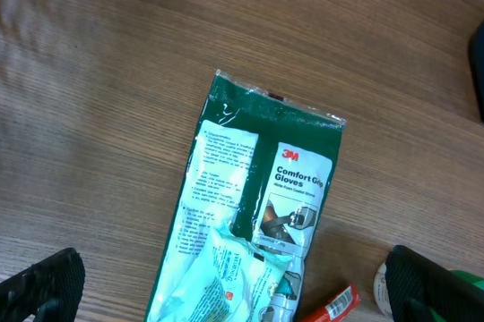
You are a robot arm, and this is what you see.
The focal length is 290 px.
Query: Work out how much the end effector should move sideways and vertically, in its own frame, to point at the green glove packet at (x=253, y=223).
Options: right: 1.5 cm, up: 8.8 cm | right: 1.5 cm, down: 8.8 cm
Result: right: 1.5 cm, down: 8.8 cm
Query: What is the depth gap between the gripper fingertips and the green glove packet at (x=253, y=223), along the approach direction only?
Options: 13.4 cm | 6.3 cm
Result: 13.4 cm
